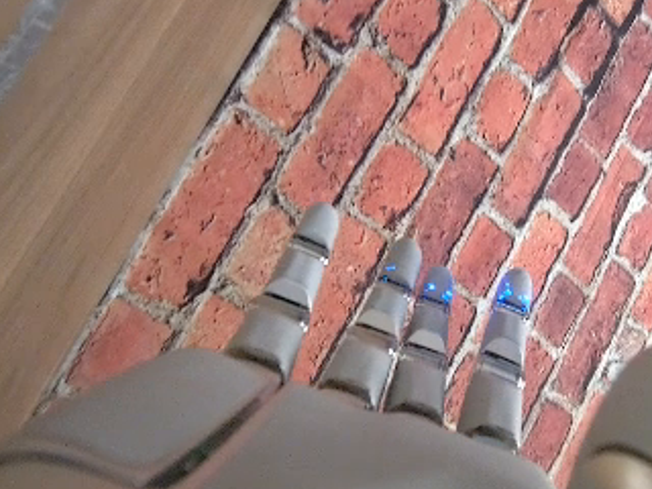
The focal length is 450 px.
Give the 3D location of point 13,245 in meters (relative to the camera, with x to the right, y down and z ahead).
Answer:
(-0.158, 0.004, 0.301)

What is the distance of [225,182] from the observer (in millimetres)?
497

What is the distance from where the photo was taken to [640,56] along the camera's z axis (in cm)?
55.5

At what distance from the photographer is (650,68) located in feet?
1.825

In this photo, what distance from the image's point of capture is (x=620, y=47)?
55.1 cm

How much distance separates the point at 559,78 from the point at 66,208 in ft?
1.693

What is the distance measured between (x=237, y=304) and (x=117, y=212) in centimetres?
13.2

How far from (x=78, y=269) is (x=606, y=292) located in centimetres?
56.8

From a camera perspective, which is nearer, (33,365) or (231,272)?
(33,365)

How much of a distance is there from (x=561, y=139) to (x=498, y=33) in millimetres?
139

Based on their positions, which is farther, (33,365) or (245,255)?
(245,255)

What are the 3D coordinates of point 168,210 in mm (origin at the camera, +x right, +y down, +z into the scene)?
(-138, -25, 492)

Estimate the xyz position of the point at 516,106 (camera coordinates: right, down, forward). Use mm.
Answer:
(230, -156, 531)

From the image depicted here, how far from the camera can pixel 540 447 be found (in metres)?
0.521

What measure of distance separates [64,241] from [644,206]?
634mm

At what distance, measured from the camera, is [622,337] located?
1.781ft

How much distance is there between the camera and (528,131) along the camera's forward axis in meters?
0.531

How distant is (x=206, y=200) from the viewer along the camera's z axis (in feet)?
1.623

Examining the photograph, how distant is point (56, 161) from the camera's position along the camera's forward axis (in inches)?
11.67

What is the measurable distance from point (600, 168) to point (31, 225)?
1.870 feet
